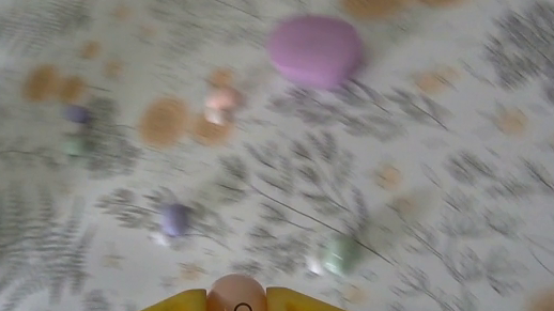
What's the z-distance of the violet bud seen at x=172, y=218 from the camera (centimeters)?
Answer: 26.5 cm from the camera.
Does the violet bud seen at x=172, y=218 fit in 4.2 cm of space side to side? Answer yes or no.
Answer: Yes
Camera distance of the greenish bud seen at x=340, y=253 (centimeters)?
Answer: It's 21.7 cm away.
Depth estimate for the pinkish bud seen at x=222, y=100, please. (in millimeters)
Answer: The depth is 281 mm.
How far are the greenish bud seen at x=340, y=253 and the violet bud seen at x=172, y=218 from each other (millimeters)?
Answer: About 106 mm apart.
